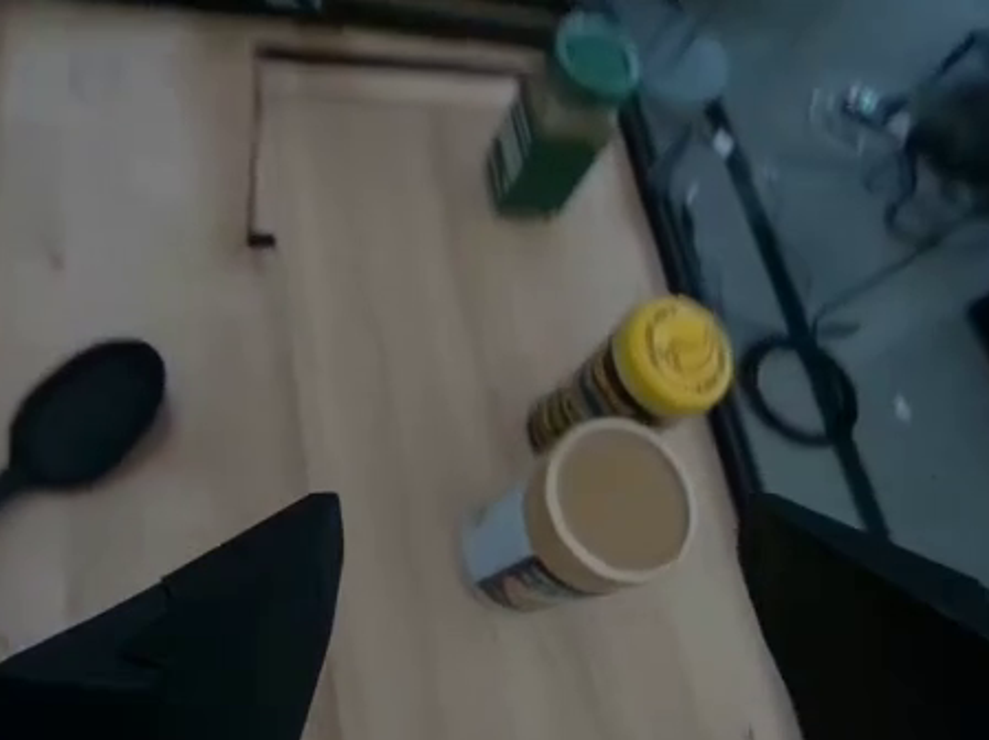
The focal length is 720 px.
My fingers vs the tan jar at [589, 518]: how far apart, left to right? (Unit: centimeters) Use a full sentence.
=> To line the gripper up with the tan jar at [589, 518], it needs to move 2.9cm to the right.
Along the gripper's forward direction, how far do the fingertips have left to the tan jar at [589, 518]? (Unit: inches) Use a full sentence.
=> Measured along the approach axis, the fingertips are short of the tan jar at [589, 518] by 4.9in.
